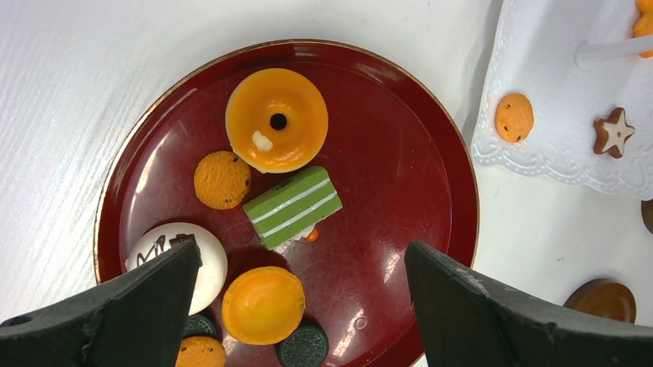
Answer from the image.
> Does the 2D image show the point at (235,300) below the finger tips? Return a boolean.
true
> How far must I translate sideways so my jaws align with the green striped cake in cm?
left by 1.2
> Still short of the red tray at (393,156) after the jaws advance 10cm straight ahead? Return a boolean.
true
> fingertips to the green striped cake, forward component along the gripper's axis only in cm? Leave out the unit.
8.0
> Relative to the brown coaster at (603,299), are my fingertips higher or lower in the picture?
higher
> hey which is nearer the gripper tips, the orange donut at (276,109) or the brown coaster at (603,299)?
orange donut
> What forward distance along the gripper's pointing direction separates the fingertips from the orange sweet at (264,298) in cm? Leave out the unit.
3.6
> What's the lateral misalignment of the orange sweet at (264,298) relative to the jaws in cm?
left by 2.9
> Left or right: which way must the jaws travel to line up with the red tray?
right
